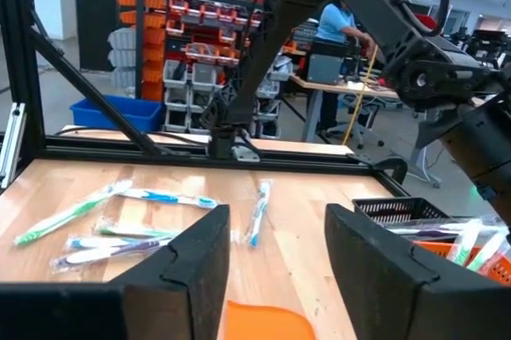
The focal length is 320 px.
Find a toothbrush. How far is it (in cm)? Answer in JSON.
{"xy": [57, 220], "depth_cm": 44.6}
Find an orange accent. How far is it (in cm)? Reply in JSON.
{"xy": [260, 323], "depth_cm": 35.4}
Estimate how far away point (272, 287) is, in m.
0.408
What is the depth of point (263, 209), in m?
0.559
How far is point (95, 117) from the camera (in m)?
2.160
